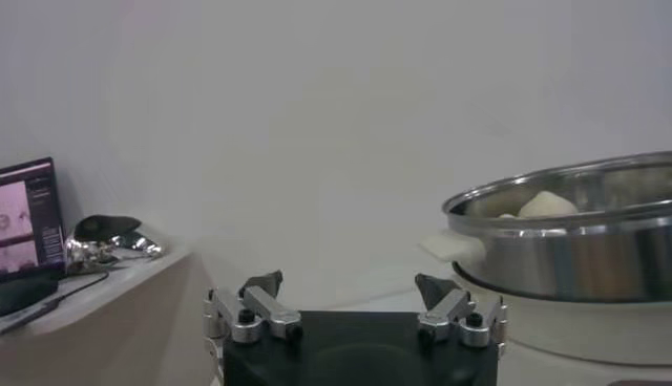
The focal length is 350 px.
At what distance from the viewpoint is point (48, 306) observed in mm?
451

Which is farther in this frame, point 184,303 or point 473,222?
point 184,303

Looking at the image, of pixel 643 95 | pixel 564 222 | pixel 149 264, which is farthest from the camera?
pixel 643 95

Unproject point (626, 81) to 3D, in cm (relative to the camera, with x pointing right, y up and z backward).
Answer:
(57.9, 22.7, -68.6)

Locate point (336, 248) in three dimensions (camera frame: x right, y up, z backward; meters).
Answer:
(-0.002, -0.114, -0.739)

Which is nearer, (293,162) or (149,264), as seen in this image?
(149,264)

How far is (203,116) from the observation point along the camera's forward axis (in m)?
0.721

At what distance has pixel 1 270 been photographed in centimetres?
71.1

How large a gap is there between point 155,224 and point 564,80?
905 millimetres

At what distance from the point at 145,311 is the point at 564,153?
963mm

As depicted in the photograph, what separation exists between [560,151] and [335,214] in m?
0.482

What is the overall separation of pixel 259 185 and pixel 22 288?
1.345 ft

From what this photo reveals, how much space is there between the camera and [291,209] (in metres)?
0.734

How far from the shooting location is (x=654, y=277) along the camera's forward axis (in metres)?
0.246

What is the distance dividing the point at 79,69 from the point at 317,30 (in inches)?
19.99

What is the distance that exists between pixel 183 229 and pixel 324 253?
31.1cm

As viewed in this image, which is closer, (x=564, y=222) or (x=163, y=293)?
(x=564, y=222)

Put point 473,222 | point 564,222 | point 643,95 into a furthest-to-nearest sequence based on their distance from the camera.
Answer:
point 643,95, point 473,222, point 564,222

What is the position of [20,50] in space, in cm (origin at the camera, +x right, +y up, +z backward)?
(-66.3, 30.0, -71.7)

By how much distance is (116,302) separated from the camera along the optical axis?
2.497ft

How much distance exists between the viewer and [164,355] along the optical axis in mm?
776

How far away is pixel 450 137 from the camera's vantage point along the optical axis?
71.2 cm

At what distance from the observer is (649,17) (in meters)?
0.668
